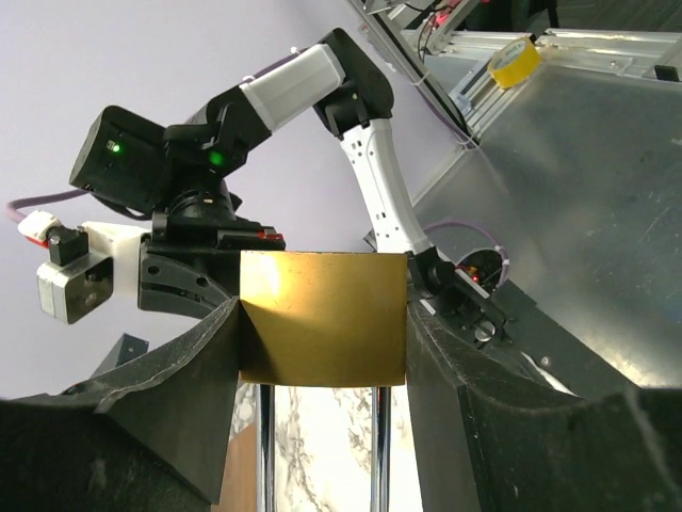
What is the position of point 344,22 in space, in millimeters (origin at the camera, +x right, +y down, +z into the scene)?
(1, -414, 721)

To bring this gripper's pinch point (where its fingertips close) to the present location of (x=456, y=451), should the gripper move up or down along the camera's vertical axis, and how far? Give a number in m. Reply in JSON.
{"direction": "down", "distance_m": 0.018}

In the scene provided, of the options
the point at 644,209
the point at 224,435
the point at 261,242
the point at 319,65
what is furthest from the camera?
the point at 644,209

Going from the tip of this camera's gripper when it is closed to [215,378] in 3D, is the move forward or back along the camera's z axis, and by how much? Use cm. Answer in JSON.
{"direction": "back", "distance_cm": 4.3}

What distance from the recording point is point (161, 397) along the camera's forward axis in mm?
75

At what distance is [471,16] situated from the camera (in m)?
1.232

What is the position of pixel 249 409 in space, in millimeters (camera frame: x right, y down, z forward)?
(-206, 324, 911)

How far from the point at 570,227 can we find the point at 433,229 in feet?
0.852

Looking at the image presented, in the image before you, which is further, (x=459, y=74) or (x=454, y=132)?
(x=459, y=74)

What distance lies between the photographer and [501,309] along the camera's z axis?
24.23 inches

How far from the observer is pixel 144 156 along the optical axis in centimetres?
33.4

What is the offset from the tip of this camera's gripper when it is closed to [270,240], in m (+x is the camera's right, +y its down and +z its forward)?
(-0.049, -0.034, 0.167)

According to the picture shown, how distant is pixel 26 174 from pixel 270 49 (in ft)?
1.469

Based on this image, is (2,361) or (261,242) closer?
(261,242)

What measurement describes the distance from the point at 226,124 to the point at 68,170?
1.536 feet

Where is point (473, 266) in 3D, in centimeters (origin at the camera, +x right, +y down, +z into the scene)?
(21.7, 0.9, 69.8)

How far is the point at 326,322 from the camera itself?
0.136 m

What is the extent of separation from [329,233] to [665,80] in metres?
0.626

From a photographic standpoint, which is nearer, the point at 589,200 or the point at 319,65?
the point at 319,65

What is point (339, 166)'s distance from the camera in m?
0.844

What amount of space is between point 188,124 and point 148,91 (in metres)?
0.382

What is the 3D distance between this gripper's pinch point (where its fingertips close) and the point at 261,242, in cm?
17.6

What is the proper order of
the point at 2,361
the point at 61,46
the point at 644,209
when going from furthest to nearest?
the point at 2,361, the point at 61,46, the point at 644,209

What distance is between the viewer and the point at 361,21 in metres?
0.719

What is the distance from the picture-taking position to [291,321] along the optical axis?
0.136 metres

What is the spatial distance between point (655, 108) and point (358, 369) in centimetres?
71.7

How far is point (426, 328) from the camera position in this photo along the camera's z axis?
11.6cm
